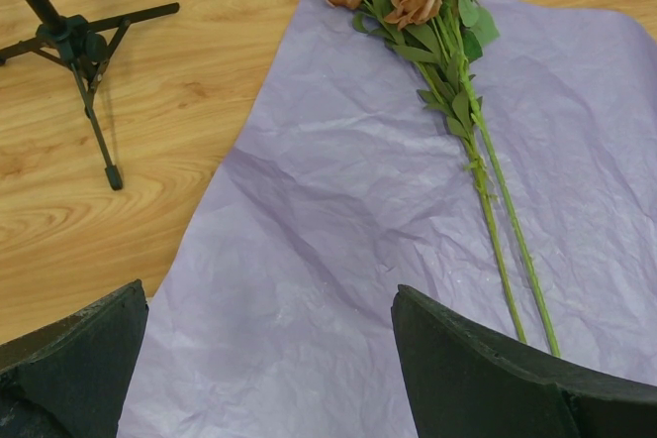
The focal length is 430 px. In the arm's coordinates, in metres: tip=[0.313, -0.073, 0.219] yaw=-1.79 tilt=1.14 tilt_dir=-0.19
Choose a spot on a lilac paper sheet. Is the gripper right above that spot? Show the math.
Lilac paper sheet: pixel (336, 218)
Where the gripper would land: (281, 322)
Offset right in the image ≈ 0.044 m
Offset up in the image ≈ 0.088 m
Image right, in the arm's axes = (cos(yaw), sin(yaw)) = (cos(-1.79), sin(-1.79)) = (-0.217, -0.976)
Image up, in the arm's axes = (-sin(yaw), cos(yaw)) = (0.976, -0.217)
Move = offset right · image right + offset up · image up = 0.044 · (-0.217, -0.976) + 0.088 · (0.976, -0.217) = (0.076, -0.062) m
Target = tip + move = (0.313, -0.073) + (0.076, -0.062) = (0.389, -0.135) m
Length of the move = √(0.076² + (-0.062)²) = 0.098 m
Lined up (within 0.02 m)? 0.098 ≥ 0.02, so no
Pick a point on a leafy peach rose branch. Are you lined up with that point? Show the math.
Leafy peach rose branch: pixel (438, 32)
Where the gripper would land: (281, 322)
Offset right in the image ≈ 0.133 m
Offset up in the image ≈ 0.246 m
Image right, in the arm's axes = (cos(yaw), sin(yaw)) = (cos(-1.79), sin(-1.79)) = (-0.217, -0.976)
Image up, in the arm's axes = (-sin(yaw), cos(yaw)) = (0.976, -0.217)
Move = offset right · image right + offset up · image up = 0.133 · (-0.217, -0.976) + 0.246 · (0.976, -0.217) = (0.211, -0.183) m
Target = tip + move = (0.313, -0.073) + (0.211, -0.183) = (0.524, -0.256) m
Length of the move = √(0.211² + (-0.183)²) = 0.279 m
Lined up (within 0.02 m)? 0.279 ≥ 0.02, so no
